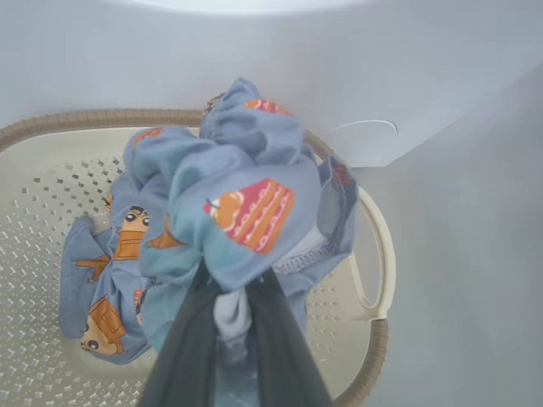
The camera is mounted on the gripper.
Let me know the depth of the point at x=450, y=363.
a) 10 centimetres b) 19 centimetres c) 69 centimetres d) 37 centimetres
d) 37 centimetres

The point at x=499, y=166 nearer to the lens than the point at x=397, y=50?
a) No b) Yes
a) No

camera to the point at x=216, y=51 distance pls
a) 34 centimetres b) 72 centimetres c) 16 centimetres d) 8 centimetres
c) 16 centimetres

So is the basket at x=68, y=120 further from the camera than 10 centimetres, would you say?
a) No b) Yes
b) Yes

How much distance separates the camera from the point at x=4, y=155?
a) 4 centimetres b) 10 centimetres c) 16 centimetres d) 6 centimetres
c) 16 centimetres

